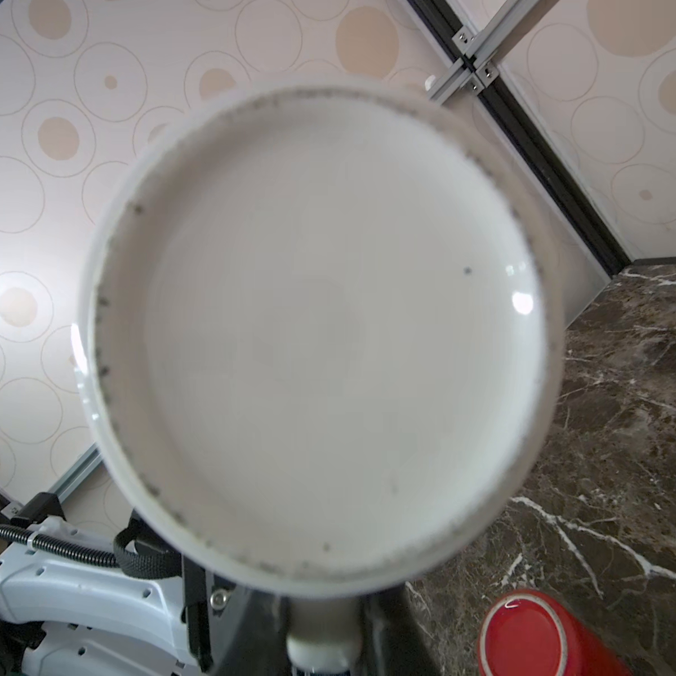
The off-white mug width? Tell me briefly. roughly 7.2cm
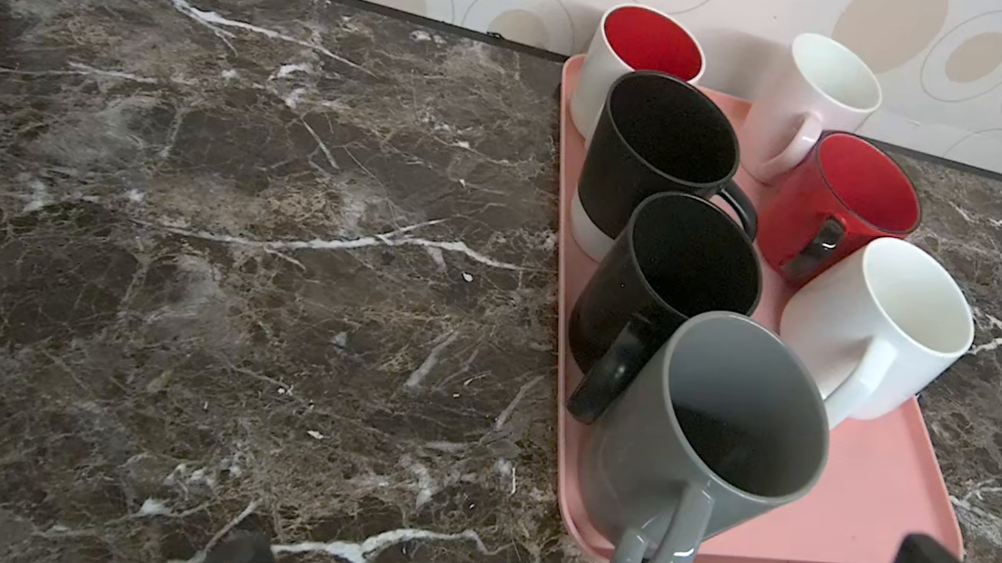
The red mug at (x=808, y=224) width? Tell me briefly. roughly 7.0cm
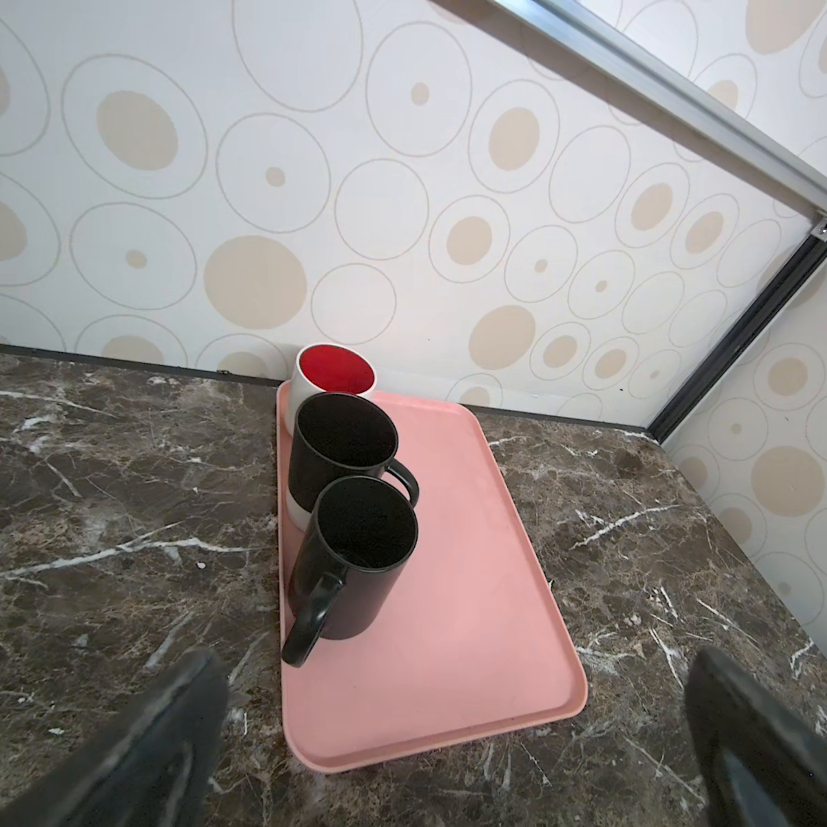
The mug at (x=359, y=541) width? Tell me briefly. roughly 7.1cm
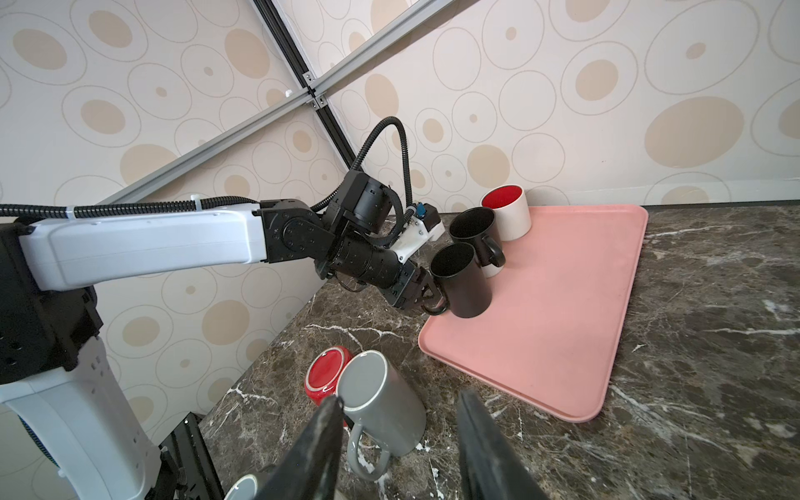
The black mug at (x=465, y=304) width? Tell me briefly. roughly 7.2cm
